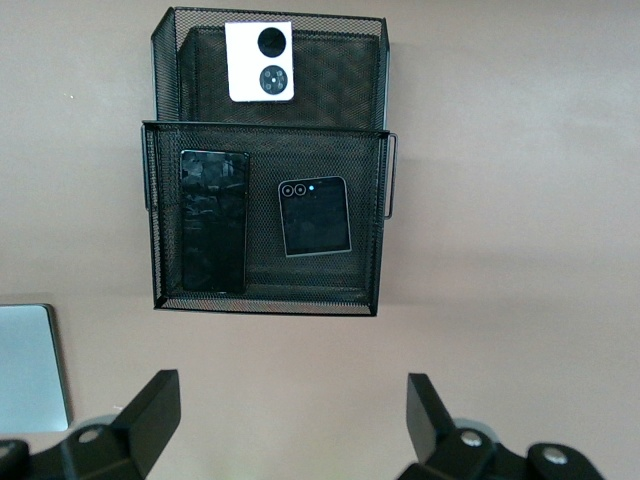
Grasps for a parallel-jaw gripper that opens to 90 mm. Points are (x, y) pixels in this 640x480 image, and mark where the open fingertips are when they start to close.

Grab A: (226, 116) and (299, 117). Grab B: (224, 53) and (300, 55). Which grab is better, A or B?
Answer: B

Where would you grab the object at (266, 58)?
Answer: [[225, 68], [300, 66]]

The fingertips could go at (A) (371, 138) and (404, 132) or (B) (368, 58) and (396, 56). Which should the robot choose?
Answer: B

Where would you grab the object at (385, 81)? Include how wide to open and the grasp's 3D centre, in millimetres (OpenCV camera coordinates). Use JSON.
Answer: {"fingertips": [[372, 77], [393, 76]], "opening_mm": 26, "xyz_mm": [74, -203, 474]}

